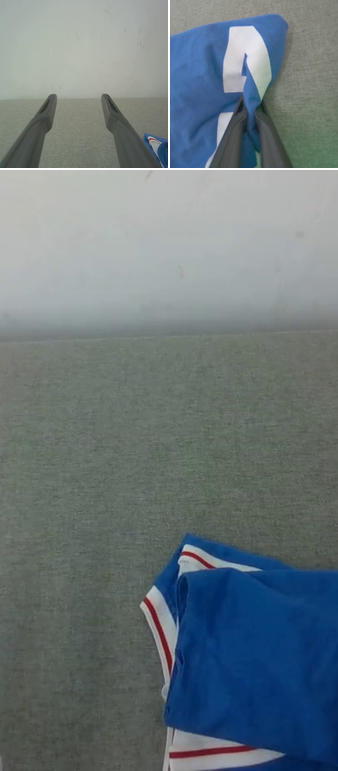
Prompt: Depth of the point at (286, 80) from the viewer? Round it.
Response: approximately 0.10 m

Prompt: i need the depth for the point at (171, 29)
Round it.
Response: approximately 0.17 m

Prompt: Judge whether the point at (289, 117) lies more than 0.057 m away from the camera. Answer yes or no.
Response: yes

